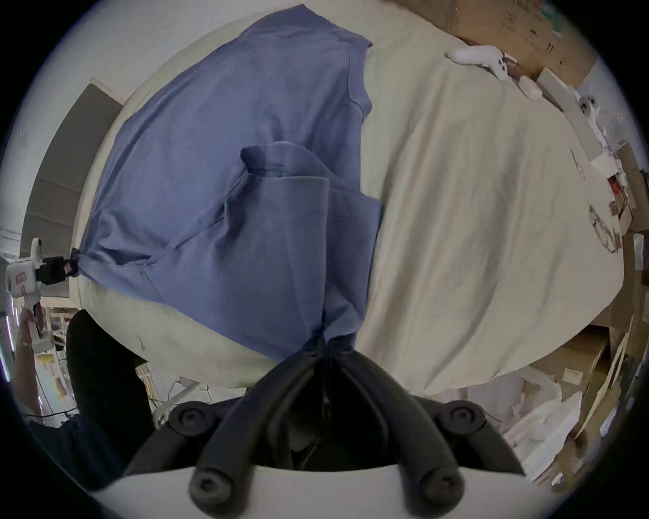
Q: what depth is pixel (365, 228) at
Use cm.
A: 12.6 centimeters.
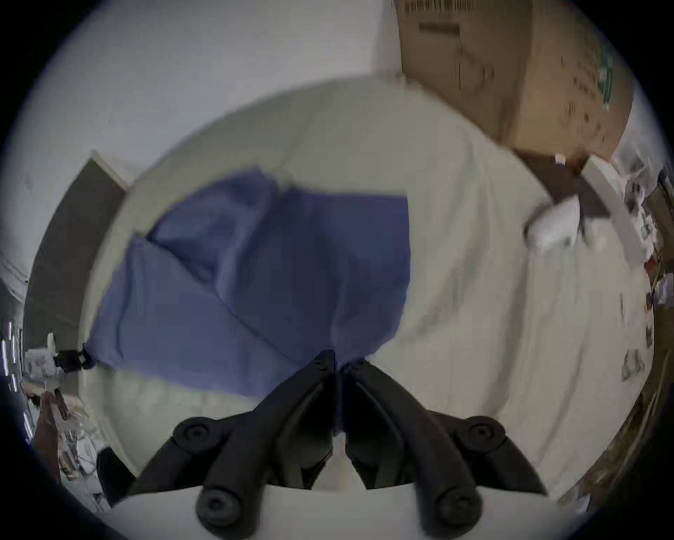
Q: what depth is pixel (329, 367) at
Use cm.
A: 8.5 centimeters.
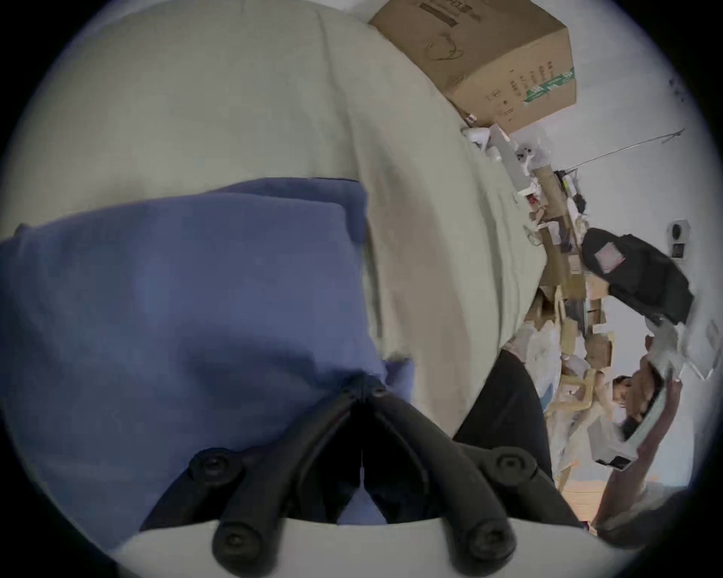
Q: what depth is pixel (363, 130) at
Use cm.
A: 16.1 centimeters.
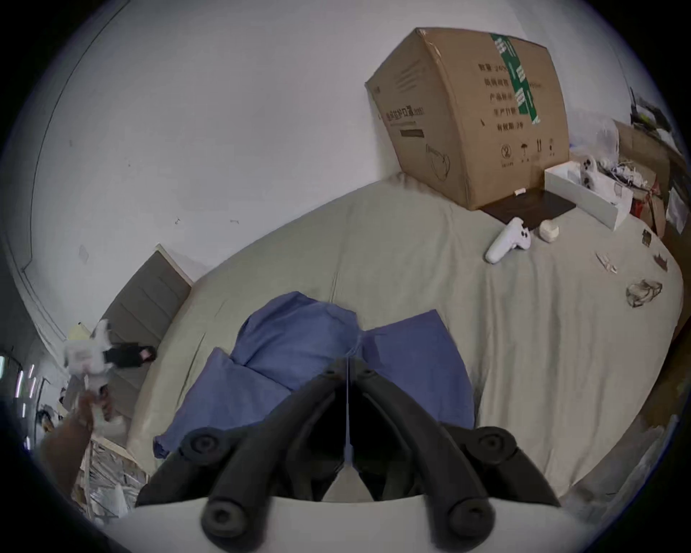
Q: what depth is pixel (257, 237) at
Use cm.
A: 109.8 centimeters.
